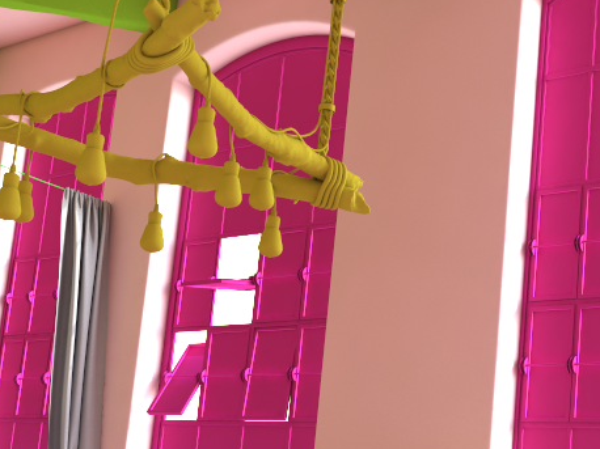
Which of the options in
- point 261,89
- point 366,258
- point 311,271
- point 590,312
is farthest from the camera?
point 261,89

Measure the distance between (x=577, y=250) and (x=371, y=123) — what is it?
1428 mm

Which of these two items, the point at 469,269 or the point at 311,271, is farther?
the point at 311,271

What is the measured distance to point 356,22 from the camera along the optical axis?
6670 mm

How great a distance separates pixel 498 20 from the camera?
236 inches

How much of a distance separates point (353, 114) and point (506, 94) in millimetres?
993

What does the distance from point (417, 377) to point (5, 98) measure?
7.92 feet

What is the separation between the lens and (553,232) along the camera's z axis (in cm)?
568

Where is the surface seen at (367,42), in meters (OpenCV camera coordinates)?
(0.38, -1.01, 6.58)

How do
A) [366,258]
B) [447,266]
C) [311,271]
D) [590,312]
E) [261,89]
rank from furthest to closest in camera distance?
[261,89]
[311,271]
[366,258]
[447,266]
[590,312]

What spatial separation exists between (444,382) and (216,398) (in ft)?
5.93

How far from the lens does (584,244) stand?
5543 millimetres

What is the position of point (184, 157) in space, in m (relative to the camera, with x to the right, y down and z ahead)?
(-0.74, -0.43, 7.65)

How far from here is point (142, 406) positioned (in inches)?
282

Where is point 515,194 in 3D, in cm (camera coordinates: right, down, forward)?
(106, -15, 572)

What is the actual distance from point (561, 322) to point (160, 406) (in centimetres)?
269

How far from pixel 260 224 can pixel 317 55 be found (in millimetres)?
1075

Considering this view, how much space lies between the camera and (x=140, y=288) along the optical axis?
24.0 feet

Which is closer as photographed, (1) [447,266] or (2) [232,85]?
(1) [447,266]

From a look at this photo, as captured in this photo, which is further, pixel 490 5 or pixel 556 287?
pixel 490 5

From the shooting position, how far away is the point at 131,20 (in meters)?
7.51

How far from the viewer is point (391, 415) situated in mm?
5770

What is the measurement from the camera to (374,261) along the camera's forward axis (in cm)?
612
